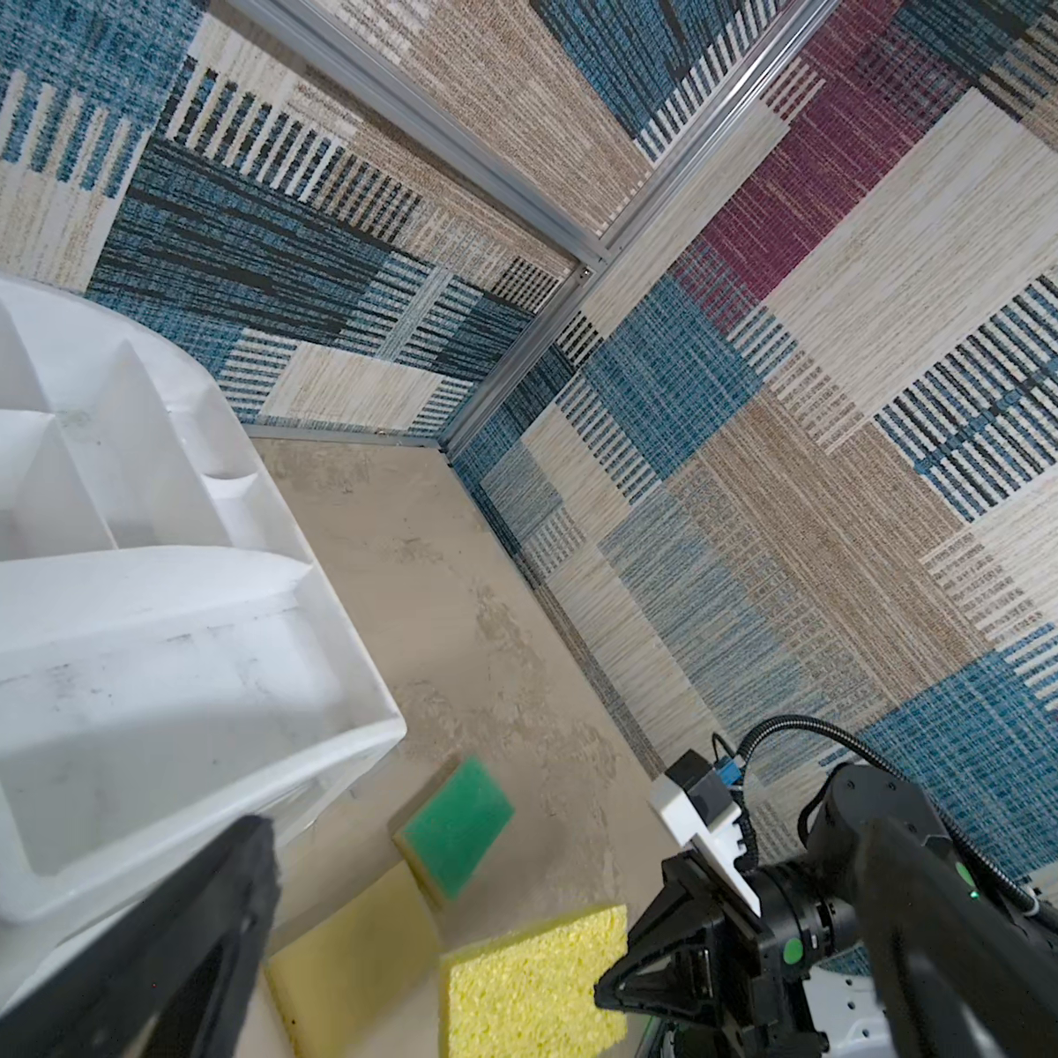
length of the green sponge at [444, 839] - 11.4 cm
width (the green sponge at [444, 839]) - 6.8 cm
